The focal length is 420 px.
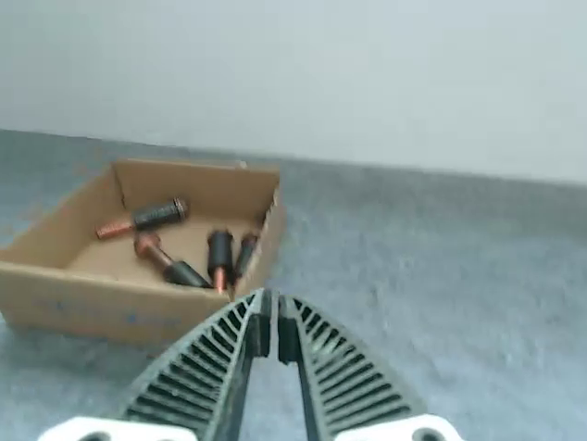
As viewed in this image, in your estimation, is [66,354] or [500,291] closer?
[66,354]

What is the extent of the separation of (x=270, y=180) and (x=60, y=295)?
0.557 ft

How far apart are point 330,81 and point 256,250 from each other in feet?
0.766

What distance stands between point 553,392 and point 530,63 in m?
0.280

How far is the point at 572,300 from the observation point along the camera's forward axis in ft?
0.928

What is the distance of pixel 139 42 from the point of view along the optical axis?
447mm

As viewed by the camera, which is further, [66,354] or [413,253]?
[413,253]

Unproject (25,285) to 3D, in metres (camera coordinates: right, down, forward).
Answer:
(-0.151, 0.037, 0.241)

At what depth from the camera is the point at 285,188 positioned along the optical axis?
416 millimetres

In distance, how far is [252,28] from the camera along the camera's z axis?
41.0 cm

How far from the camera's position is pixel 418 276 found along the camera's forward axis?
30.5cm

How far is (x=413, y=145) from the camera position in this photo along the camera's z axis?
43.3cm

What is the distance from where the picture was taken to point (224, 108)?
0.464 m

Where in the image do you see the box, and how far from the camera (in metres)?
[92, 305], 0.239 metres

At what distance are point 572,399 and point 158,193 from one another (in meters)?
0.330

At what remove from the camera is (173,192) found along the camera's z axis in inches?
14.42

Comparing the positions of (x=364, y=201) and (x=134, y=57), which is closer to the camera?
(x=364, y=201)

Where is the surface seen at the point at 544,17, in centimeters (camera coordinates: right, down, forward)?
(21.1, -17.0, 34.4)
